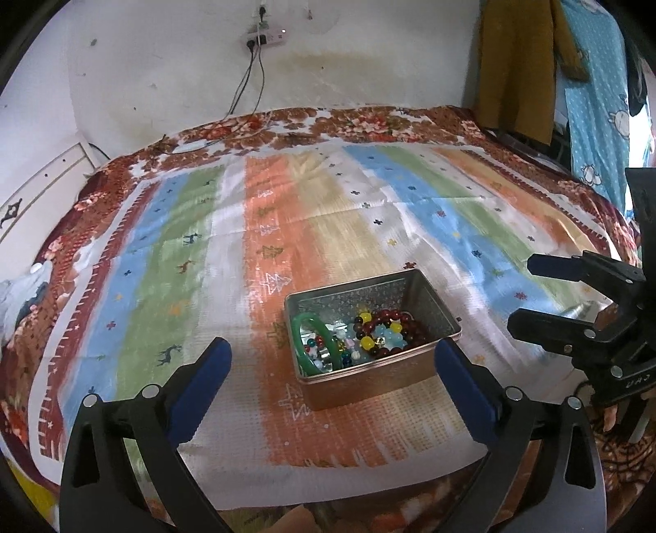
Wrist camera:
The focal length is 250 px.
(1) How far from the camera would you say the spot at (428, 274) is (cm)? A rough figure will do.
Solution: approx. 33 cm
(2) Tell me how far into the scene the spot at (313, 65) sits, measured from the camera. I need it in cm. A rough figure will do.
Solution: approx. 83 cm
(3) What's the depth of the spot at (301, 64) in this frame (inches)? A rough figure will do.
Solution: approx. 32 in
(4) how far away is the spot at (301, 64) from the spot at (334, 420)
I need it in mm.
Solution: approx. 1211 mm
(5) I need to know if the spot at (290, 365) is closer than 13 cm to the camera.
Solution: nope
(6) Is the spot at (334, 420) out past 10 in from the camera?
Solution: nope
